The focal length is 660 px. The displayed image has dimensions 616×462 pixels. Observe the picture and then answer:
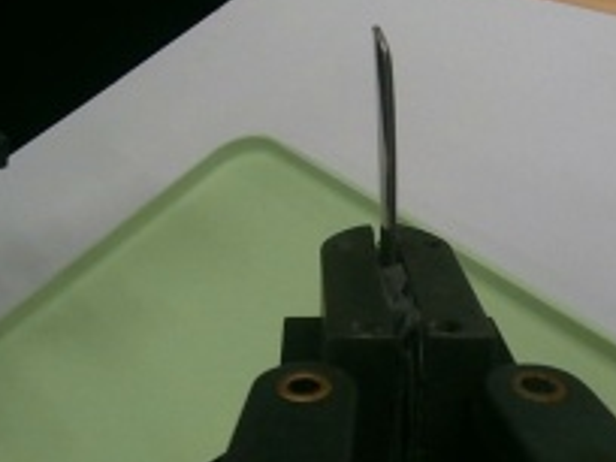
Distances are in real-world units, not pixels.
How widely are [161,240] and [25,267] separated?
10.8 cm

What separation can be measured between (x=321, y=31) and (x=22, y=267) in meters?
0.299

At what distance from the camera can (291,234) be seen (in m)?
0.405

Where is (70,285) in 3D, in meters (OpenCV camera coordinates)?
(-0.157, 0.036, 0.438)

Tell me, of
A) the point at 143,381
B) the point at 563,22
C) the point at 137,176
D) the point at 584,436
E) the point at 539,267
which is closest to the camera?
the point at 584,436

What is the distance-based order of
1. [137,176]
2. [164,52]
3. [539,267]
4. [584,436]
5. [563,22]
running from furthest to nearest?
[164,52], [137,176], [563,22], [539,267], [584,436]

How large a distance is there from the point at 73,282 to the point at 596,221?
325 millimetres

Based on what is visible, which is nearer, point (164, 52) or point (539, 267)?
point (539, 267)

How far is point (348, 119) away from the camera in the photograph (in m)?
0.465

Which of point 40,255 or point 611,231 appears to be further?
point 40,255

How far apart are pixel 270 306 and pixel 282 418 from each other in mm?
309

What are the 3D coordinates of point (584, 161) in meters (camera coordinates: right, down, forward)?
(0.158, -0.040, 0.371)

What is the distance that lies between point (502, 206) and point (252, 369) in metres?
0.166

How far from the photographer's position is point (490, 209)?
14.57 inches

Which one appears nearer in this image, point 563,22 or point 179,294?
point 179,294

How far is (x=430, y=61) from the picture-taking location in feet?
1.570

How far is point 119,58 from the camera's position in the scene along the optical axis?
1030 millimetres

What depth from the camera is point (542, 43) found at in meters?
0.452

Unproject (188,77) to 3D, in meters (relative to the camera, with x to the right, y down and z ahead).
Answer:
(-0.102, -0.132, 0.570)

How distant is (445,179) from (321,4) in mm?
259

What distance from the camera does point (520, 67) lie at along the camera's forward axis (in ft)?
1.449

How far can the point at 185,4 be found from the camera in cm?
105.8

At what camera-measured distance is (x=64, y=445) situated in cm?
35.6
